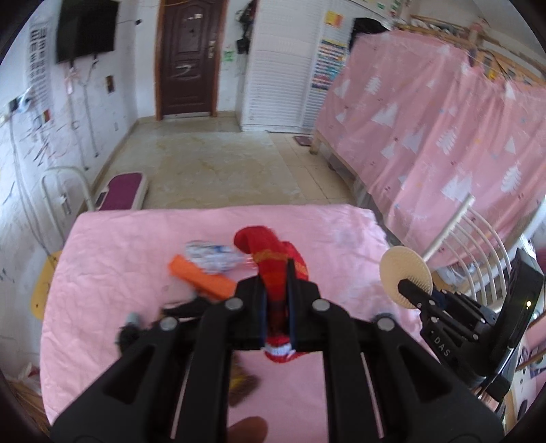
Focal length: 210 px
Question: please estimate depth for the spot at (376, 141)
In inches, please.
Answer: 53.7 in

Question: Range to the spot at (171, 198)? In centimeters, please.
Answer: 140.9 cm

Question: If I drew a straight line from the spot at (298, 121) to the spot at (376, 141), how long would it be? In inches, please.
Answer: 54.6 in

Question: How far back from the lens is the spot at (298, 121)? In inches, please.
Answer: 98.3 in

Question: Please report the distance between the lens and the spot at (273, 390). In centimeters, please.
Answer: 16.4 cm

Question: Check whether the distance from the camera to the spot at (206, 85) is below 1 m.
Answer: no

